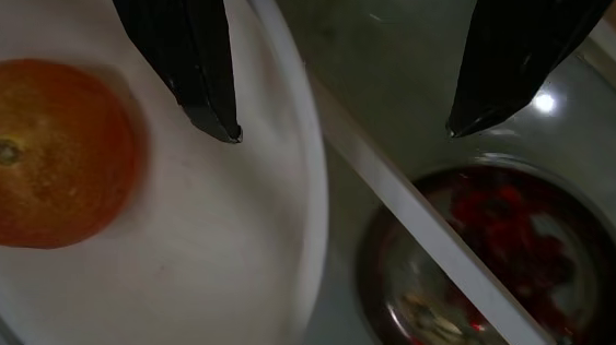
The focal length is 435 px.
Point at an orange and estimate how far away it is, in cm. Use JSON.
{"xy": [36, 154], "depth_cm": 13.3}
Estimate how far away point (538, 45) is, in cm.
7.4
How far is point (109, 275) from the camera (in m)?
0.172
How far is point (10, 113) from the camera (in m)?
0.132
